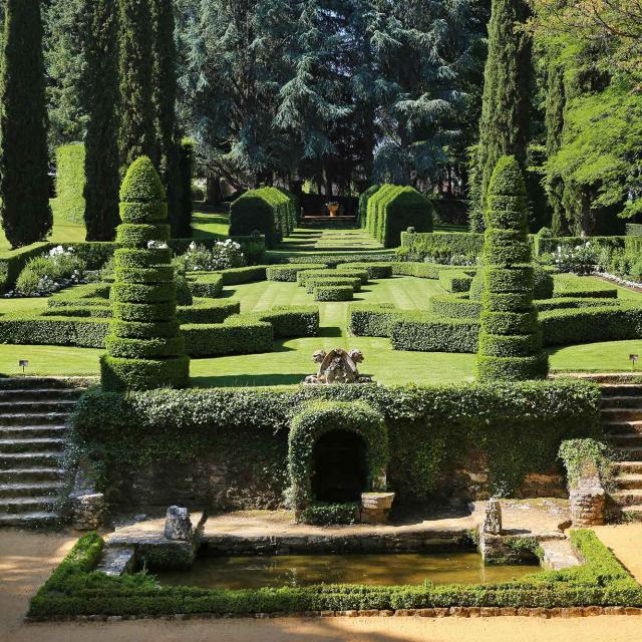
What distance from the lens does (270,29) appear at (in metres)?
57.9

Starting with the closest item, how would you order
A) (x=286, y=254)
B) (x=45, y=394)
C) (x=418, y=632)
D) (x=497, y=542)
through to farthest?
1. (x=418, y=632)
2. (x=497, y=542)
3. (x=45, y=394)
4. (x=286, y=254)

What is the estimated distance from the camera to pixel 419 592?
46.3ft

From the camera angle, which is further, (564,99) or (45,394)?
(564,99)

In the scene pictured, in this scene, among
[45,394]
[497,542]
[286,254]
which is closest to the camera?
[497,542]

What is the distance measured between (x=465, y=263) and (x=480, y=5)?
1098 inches

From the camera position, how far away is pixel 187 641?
1319 centimetres

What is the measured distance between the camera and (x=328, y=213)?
72500 millimetres

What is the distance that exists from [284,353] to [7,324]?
6567 mm

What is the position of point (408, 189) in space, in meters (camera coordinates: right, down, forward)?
(3.94, -5.92, 47.00)

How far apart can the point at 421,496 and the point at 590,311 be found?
7860 mm

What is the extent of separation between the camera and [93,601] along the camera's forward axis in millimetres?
14016

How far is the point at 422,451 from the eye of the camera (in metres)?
18.8

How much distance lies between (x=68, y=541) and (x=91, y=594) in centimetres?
294

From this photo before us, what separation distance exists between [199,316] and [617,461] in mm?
10767

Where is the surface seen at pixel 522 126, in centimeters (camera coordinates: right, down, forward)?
(828, -799, 4309)

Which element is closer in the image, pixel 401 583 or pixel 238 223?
pixel 401 583

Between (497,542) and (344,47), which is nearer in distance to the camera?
(497,542)

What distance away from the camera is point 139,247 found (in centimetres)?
1942

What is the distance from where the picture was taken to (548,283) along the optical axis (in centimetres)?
2797

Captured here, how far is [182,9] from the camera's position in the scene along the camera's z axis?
63156 millimetres

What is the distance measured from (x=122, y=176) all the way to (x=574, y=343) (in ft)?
68.5

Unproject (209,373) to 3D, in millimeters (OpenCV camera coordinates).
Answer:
(-2290, 1078, 21438)
